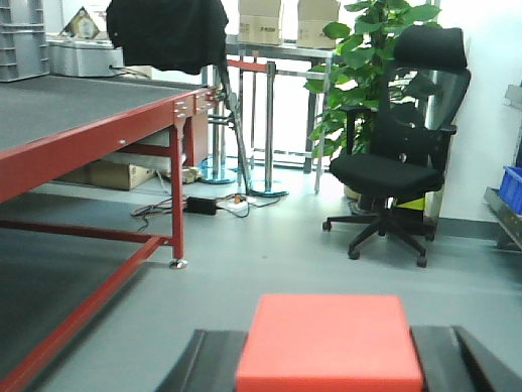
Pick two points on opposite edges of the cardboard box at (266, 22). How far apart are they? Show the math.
Real size ≈ 26.9 cm
Edge pixels: (240, 22), (281, 22)
Size in the image = 281 − 240 = 41 px
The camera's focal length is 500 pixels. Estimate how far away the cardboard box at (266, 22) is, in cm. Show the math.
Depth = focal length × real size / size in the image = 500 × 26.9 / 41 = 328.0 cm
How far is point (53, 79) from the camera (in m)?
2.336
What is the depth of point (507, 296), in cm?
235.9
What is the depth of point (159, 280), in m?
2.235
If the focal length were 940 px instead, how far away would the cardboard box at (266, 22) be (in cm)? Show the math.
Depth = focal length × real size / size in the image = 940 × 26.9 / 41 = 616.7 cm
